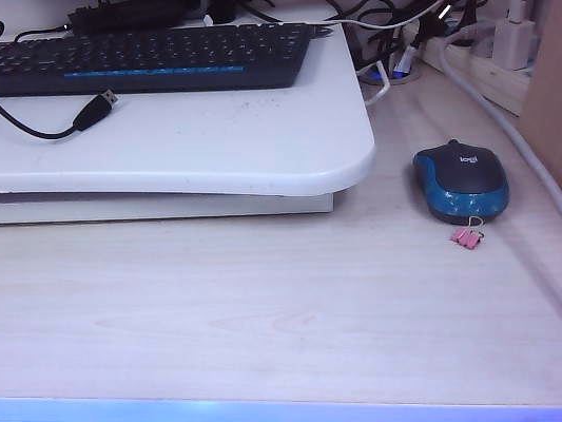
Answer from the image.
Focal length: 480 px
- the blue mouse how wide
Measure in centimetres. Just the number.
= 6
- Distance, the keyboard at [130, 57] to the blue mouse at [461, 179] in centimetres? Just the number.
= 33
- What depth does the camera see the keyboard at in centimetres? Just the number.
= 48
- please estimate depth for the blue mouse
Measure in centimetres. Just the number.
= 34
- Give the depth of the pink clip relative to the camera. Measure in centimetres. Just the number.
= 33
